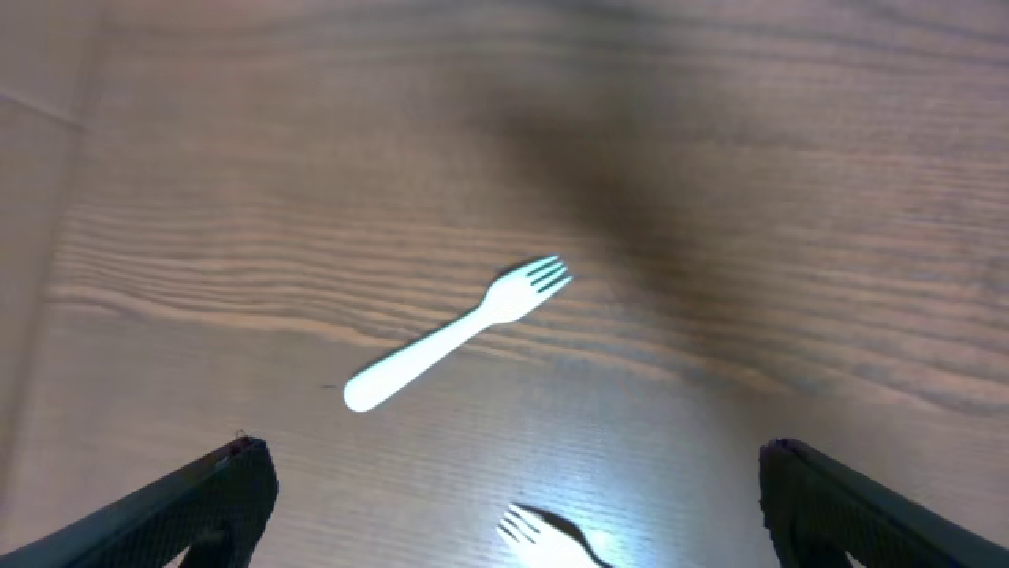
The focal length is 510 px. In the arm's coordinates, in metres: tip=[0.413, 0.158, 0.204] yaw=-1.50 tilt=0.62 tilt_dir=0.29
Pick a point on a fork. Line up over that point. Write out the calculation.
Fork: pixel (524, 289)
Spot straight below the gripper: (559, 394)
Gap right in the picture ≈ -0.022 m
Gap up in the picture ≈ 0.063 m
Picture right, in the arm's axes = (cos(yaw), sin(yaw)) = (cos(-1.50), sin(-1.50)) = (0.071, -0.997)
Picture up, in the arm's axes = (-sin(yaw), cos(yaw)) = (0.997, 0.071)
Move = gap right · picture right + gap up · picture up = -0.022 · (0.071, -0.997) + 0.063 · (0.997, 0.071) = (0.061, 0.026) m
Target = tip + move = (0.413, 0.158) + (0.061, 0.026) = (0.474, 0.184) m
Length of the move = √(0.061² + 0.026²) = 0.066 m
Lined up before the move (within 0.02 m)? 0.066 ≥ 0.02, so no
